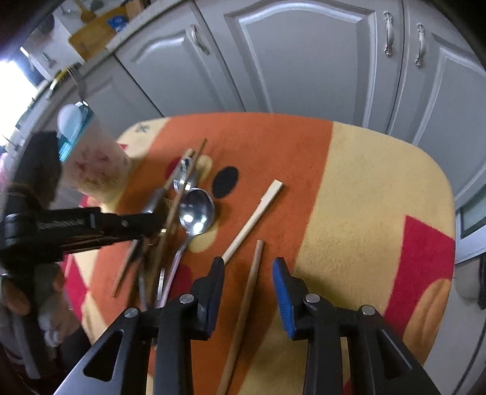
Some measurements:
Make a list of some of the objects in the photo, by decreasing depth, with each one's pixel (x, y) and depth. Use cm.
gray cabinet door: [114, 98], 50.1 cm
metal spoon: [179, 179], 19.2 cm
wooden chopstick: [123, 270], 18.4 cm
wooden chopstick: [153, 276], 16.5 cm
metal spoon: [196, 208], 16.2 cm
wooden chopstick: [276, 185], 16.0 cm

